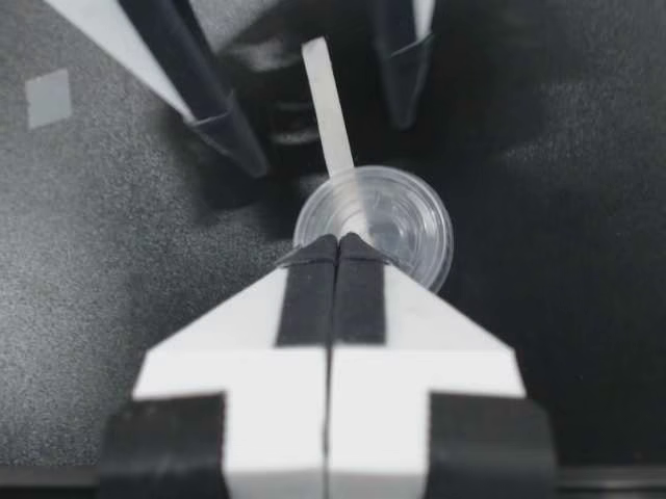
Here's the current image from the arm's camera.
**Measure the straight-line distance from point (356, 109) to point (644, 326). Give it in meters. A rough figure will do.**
0.12

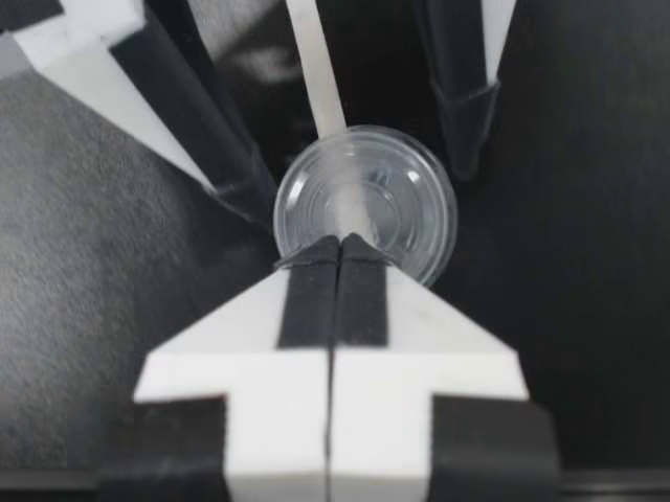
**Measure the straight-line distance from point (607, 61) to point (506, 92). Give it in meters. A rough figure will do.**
0.03

